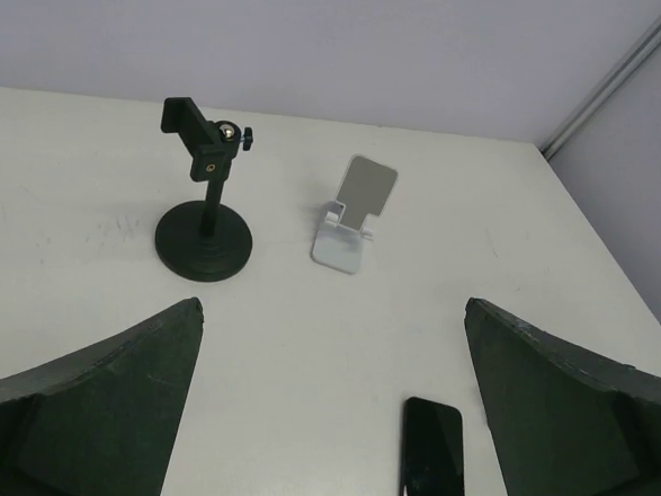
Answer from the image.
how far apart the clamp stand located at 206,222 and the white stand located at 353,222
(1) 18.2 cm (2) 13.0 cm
(1) 18.2 cm
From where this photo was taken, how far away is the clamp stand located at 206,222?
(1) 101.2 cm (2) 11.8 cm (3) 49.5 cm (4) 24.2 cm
(3) 49.5 cm
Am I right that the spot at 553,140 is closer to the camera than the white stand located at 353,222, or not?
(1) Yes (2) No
(2) No
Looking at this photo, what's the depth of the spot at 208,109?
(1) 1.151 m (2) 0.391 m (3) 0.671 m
(3) 0.671 m
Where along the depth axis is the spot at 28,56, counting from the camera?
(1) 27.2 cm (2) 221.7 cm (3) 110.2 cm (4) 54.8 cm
(4) 54.8 cm
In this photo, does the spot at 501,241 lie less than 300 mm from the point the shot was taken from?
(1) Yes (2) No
(2) No
